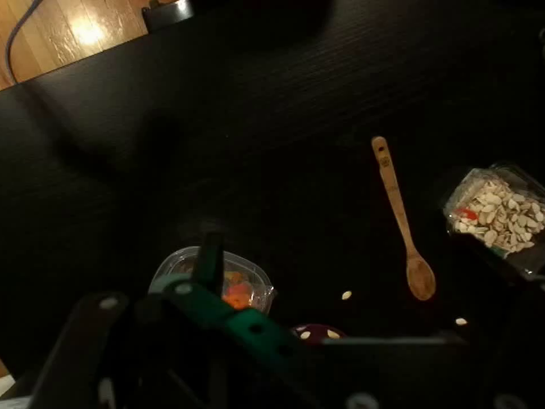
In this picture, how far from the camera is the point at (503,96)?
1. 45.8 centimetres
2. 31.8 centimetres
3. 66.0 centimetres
3. 66.0 centimetres

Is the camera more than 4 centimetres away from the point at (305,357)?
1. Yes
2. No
1. Yes

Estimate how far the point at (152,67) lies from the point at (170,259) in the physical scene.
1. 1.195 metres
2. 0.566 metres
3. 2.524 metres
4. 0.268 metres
4. 0.268 metres

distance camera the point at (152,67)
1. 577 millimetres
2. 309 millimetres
1. 577 millimetres

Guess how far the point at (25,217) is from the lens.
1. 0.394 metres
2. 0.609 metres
2. 0.609 metres

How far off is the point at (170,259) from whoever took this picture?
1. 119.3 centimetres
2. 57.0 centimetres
2. 57.0 centimetres

